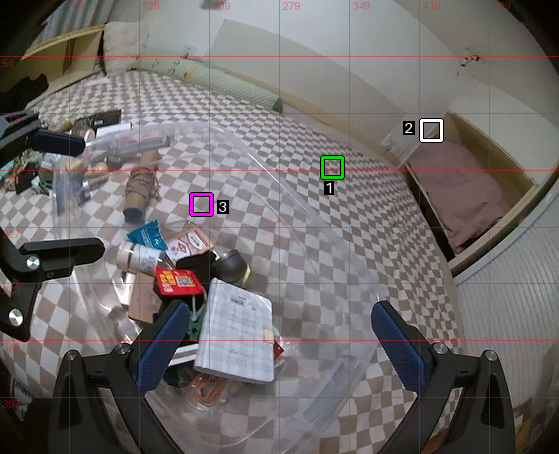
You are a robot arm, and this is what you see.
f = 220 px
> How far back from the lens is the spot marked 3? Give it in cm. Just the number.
46.2
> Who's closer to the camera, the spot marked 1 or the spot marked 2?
spot marked 1
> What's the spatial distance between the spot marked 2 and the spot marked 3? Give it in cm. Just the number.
141.2
